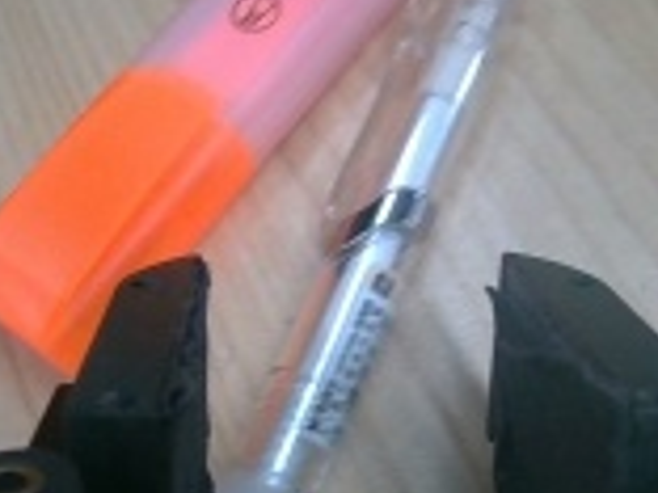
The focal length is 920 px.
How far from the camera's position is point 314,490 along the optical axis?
0.372 feet

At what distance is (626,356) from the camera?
76 millimetres

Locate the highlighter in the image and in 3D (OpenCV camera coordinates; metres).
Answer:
(225,90), at (-0.015, -0.022, 0.128)

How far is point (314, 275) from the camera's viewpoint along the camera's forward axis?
0.424 feet

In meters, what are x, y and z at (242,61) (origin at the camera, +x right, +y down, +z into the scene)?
(-0.012, -0.026, 0.129)

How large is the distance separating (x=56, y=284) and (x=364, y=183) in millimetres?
44

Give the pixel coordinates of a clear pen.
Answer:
(385,246)

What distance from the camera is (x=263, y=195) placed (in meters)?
0.135

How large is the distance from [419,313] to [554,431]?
4.6 cm

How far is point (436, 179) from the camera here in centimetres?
12.8

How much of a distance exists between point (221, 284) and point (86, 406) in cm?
6.0

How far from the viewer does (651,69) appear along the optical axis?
0.463 feet

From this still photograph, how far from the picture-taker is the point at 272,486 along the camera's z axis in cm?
11.0

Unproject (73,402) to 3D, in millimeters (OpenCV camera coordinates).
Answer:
(-20, 12, 70)

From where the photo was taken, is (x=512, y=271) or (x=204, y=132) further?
(x=204, y=132)

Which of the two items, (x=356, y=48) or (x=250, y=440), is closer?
(x=250, y=440)

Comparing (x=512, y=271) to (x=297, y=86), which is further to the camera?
(x=297, y=86)

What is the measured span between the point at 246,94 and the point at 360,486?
5.5cm

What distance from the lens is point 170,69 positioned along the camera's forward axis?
12.9cm
